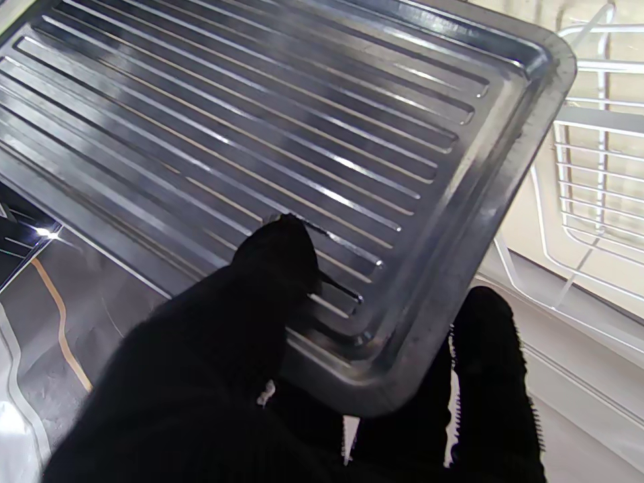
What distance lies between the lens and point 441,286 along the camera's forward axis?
107 mm

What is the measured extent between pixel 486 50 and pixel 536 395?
542 millimetres

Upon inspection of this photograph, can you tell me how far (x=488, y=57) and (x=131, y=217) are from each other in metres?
0.143

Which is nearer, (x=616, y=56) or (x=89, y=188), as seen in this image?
(x=89, y=188)

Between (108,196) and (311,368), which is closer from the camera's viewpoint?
(311,368)

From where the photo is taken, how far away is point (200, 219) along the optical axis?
12.7 centimetres

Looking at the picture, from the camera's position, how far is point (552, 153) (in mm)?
356

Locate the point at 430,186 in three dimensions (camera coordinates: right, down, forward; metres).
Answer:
(0.036, -0.018, 0.122)

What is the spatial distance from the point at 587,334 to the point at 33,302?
4.238ft

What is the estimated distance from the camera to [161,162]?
136mm

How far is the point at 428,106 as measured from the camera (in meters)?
0.133

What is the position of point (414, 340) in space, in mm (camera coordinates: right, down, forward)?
(26, 28, 103)

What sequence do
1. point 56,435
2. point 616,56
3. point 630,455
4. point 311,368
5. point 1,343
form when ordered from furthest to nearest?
point 1,343 > point 56,435 > point 630,455 > point 616,56 > point 311,368

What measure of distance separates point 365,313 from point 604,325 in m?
0.568

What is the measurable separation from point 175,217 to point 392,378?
0.291ft

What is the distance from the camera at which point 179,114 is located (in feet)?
0.471

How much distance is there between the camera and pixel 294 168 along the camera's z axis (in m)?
0.130

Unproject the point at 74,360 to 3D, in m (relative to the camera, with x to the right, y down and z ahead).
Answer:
(-0.602, 0.289, 0.864)

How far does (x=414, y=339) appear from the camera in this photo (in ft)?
0.339

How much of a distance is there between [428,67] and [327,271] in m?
0.087

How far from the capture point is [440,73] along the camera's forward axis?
0.138 metres

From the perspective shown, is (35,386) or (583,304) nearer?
(583,304)

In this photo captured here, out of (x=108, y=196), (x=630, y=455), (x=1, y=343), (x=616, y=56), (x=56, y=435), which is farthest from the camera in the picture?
(x=1, y=343)
